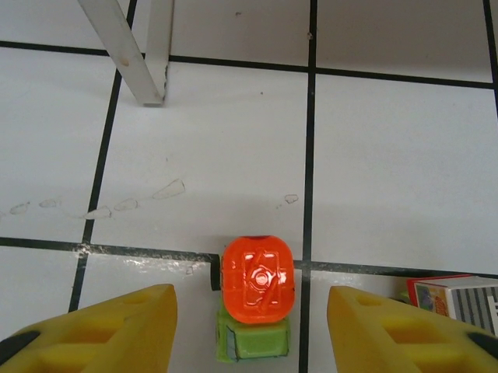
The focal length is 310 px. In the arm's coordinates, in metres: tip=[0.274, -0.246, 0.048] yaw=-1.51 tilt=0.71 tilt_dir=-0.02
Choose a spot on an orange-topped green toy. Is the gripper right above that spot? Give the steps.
Orange-topped green toy: pixel (257, 280)
Where the gripper would land: (250, 297)
Error right in the image ≈ 0.002 m
Error up in the image ≈ 0.005 m
Image right, in the arm's axes = (cos(yaw), sin(yaw)) = (cos(-1.51), sin(-1.51)) = (0.061, -0.998)
Image up, in the arm's axes = (-sin(yaw), cos(yaw)) = (0.998, 0.061)
Move = error right · image right + error up · image up = 0.002 · (0.061, -0.998) + 0.005 · (0.998, 0.061) = (0.005, -0.002) m
Target = tip + move = (0.274, -0.246) + (0.005, -0.002) = (0.279, -0.248) m
Length of the move = √(0.005² + (-0.002)²) = 0.005 m
Lined up (within 0.02 m)? 0.005 < 0.02, so yes
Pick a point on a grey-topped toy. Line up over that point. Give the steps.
Grey-topped toy: pixel (459, 295)
Where the gripper would land: (250, 297)
Error right in the image ≈ 0.070 m
Error up in the image ≈ 0.001 m
Image right, in the arm's axes = (cos(yaw), sin(yaw)) = (cos(-1.51), sin(-1.51)) = (0.061, -0.998)
Image up, in the arm's axes = (-sin(yaw), cos(yaw)) = (0.998, 0.061)
Move = error right · image right + error up · image up = 0.070 · (0.061, -0.998) + 0.001 · (0.998, 0.061) = (0.005, -0.070) m
Target = tip + move = (0.274, -0.246) + (0.005, -0.070) = (0.279, -0.316) m
Length of the move = √(0.005² + (-0.070)²) = 0.070 m
Lined up to begin with (within 0.02 m)? 0.070 ≥ 0.02, so no
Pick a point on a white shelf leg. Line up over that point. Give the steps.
White shelf leg: pixel (128, 50)
Where the gripper would land: (250, 297)
Error right in the image ≈ -0.046 m
Error up in the image ≈ 0.087 m
Image right, in the arm's axes = (cos(yaw), sin(yaw)) = (cos(-1.51), sin(-1.51)) = (0.061, -0.998)
Image up, in the arm's axes = (-sin(yaw), cos(yaw)) = (0.998, 0.061)
Move = error right · image right + error up · image up = -0.046 · (0.061, -0.998) + 0.087 · (0.998, 0.061) = (0.084, 0.051) m
Target = tip + move = (0.274, -0.246) + (0.084, 0.051) = (0.358, -0.195) m
Length of the move = √(0.084² + 0.051²) = 0.098 m
Lined up to begin with (within 0.02 m)? 0.098 ≥ 0.02, so no
